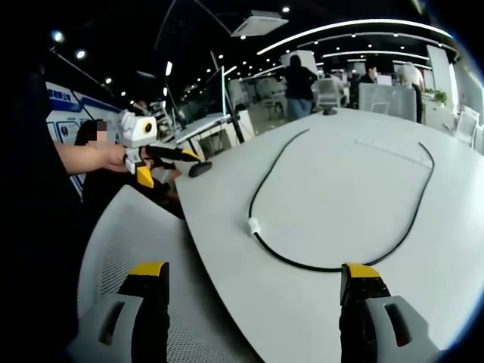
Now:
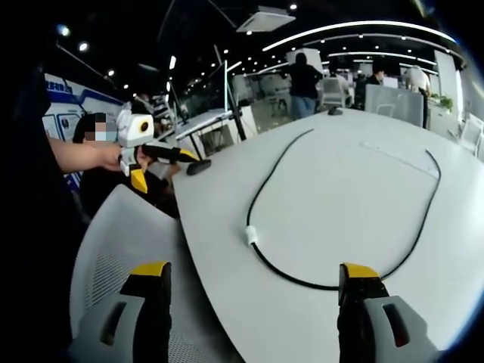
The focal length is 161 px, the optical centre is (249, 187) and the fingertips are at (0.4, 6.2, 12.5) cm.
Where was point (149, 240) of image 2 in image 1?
[155, 240]
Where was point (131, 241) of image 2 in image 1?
[138, 241]
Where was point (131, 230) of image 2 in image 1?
[138, 229]
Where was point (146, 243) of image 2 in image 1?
[153, 243]
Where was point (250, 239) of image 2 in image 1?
[252, 229]
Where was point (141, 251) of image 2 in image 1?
[146, 251]
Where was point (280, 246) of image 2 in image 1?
[281, 234]
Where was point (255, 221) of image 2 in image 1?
[256, 213]
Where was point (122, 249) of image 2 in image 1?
[128, 250]
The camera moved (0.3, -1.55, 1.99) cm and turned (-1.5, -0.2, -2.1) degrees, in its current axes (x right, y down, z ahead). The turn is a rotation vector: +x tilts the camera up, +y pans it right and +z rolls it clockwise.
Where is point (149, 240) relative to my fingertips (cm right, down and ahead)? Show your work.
Same point in image 1: (155, 240)
Lens distortion: too large to triangulate
Depth by eye ~ 27.0 cm
Right of the camera ~ -20.4 cm
Down from the camera ~ 10.9 cm
From the fingertips = (right, down, depth) - fingertips = (-20.4, 10.9, 27.0) - (0.4, 6.2, 12.5) = (-20.8, 4.7, 14.5) cm
Between the fingers? no
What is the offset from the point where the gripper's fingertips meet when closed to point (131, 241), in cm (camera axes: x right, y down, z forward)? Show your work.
Same point in image 1: (138, 241)
Lens distortion: too large to triangulate
Depth by eye ~ 23.0 cm
Right of the camera ~ -22.0 cm
Down from the camera ~ 10.1 cm
From the fingertips = (right, down, depth) - fingertips = (-22.0, 10.1, 23.0) - (0.4, 6.2, 12.5) = (-22.4, 3.9, 10.5) cm
Between the fingers? no
